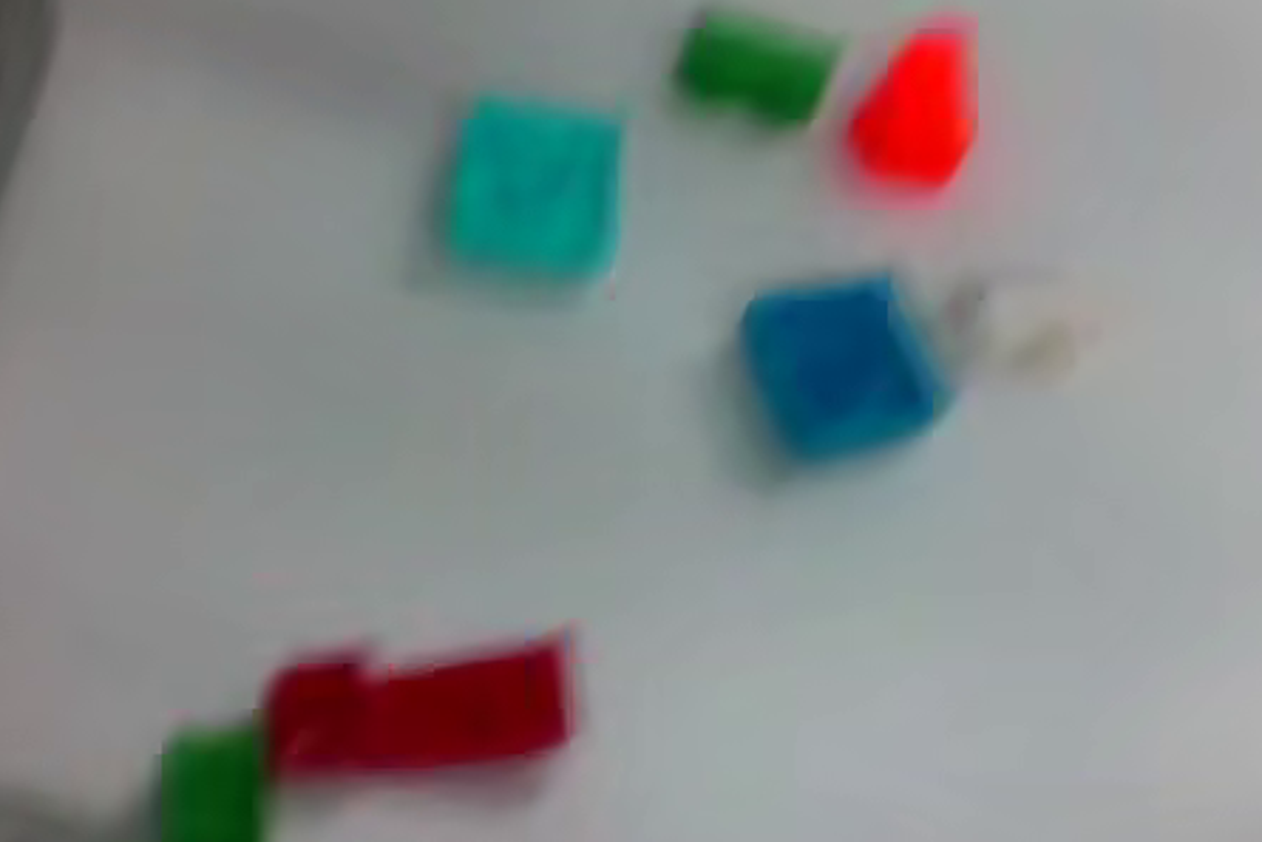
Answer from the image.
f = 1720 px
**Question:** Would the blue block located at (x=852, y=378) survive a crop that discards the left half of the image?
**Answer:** yes

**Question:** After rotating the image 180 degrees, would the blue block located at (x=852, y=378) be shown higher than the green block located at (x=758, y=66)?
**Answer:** yes

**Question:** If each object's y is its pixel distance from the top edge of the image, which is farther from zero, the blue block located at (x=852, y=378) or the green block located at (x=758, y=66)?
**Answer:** the blue block

